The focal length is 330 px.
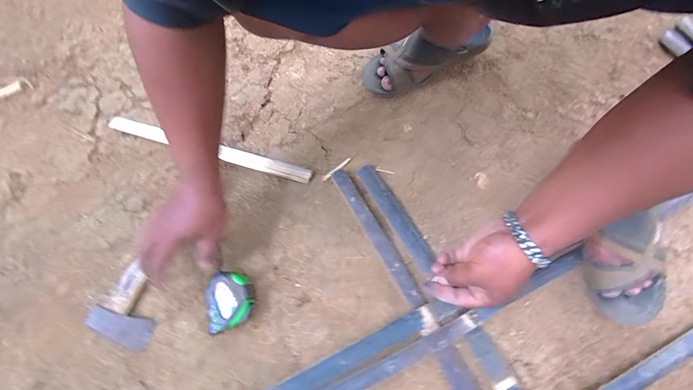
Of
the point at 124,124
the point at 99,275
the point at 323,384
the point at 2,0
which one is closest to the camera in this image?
the point at 323,384

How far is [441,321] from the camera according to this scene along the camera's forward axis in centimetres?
46.4

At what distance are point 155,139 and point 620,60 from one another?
3.075 feet

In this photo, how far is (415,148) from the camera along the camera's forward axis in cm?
59.6

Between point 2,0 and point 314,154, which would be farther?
point 2,0

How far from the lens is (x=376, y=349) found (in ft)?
1.46

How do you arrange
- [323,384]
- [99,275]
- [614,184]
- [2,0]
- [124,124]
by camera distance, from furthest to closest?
[2,0], [124,124], [99,275], [323,384], [614,184]

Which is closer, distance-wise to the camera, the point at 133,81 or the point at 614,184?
the point at 614,184

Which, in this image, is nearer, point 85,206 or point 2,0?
point 85,206

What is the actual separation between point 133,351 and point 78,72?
1.934ft

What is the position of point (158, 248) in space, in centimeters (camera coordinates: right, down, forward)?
(-24.4, 6.9, 42.3)

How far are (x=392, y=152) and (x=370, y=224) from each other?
0.15 metres

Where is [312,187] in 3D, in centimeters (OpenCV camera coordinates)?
(-5.9, -1.3, 57.0)

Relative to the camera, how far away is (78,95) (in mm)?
648

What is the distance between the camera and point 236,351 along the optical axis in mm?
486

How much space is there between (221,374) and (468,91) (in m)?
0.65

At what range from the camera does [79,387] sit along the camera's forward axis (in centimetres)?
46.7

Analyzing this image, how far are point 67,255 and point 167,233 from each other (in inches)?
10.28

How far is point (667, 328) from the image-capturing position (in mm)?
464

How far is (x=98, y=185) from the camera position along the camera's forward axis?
1.907 ft

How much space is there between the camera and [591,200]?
0.988ft

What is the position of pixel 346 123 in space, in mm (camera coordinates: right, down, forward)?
(1, -138, 629)

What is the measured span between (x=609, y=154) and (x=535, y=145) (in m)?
0.32
